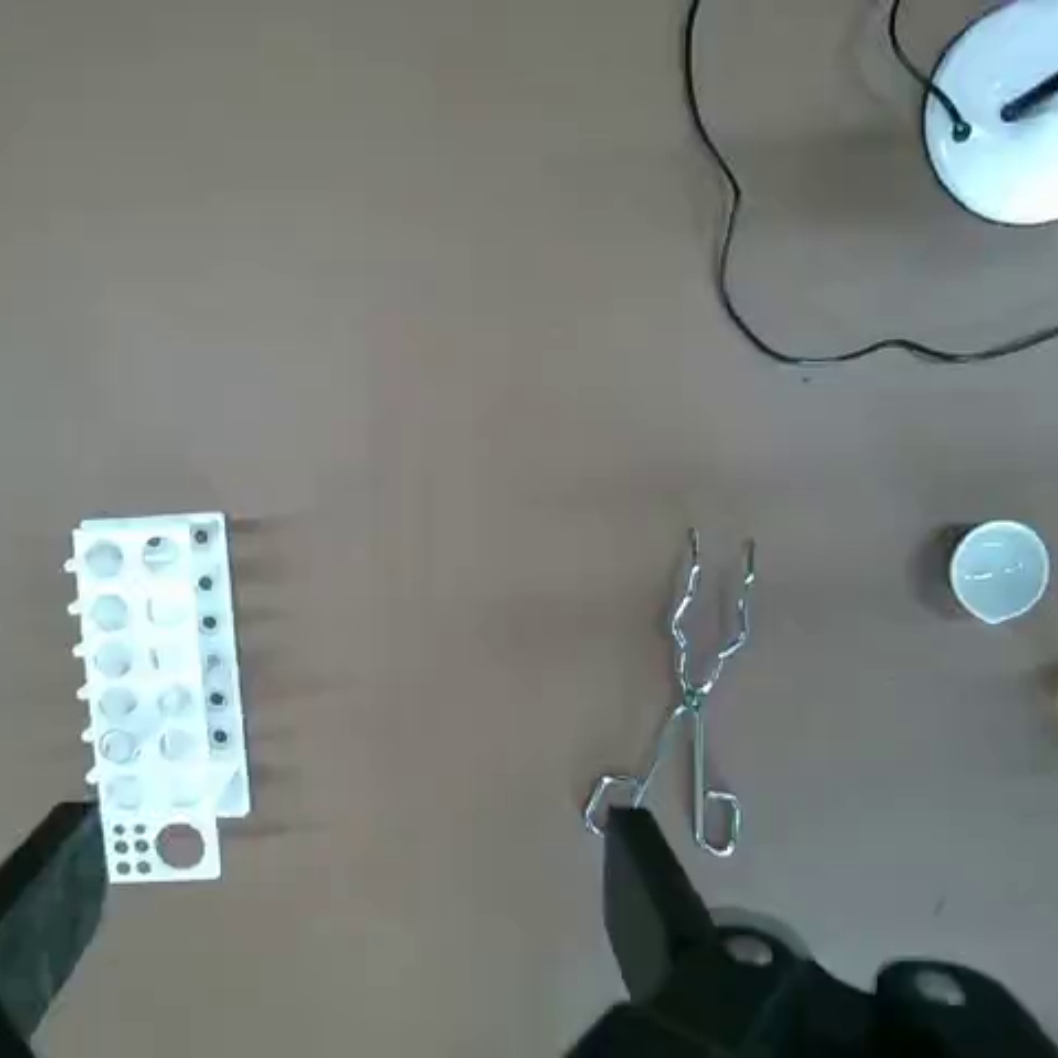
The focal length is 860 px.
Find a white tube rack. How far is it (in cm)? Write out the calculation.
Location: (153, 693)
Opposite edges: (144, 517), (173, 877)
Size in the image = √((173 - 144)² + (877 - 517)²) = 361 px
Physical size ≈ 22.6 cm
Distance from the camera = focal length · physical size / size in the image = 860 · 22.6 / 361 = 53.8 cm
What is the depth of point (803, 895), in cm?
62.1
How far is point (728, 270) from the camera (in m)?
0.570
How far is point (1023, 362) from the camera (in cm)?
57.3
